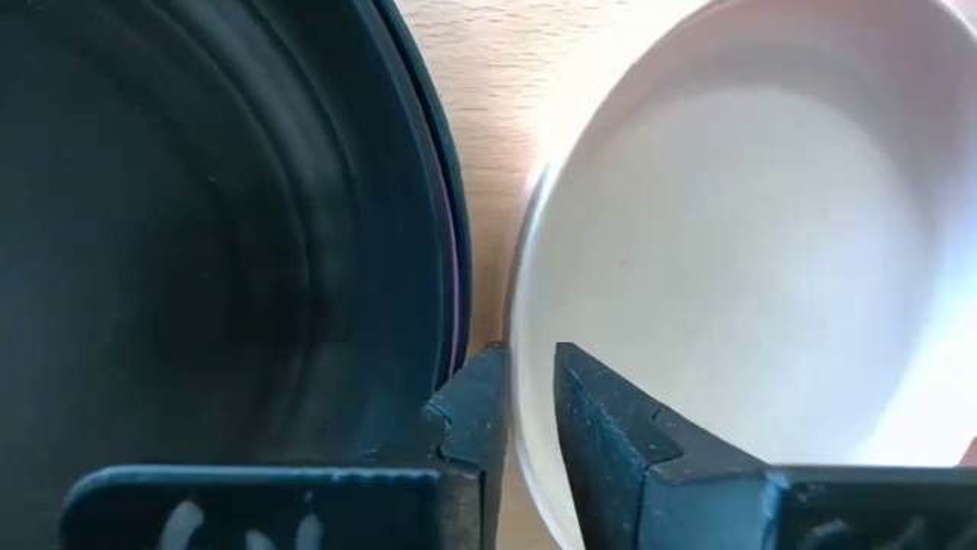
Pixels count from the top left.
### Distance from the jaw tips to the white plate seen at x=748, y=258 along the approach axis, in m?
~0.050 m.

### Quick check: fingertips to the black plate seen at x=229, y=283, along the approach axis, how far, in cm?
~1.3 cm.

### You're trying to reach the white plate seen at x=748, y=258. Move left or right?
Right.

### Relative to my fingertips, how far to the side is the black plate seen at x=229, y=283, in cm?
Left by 7.2 cm.

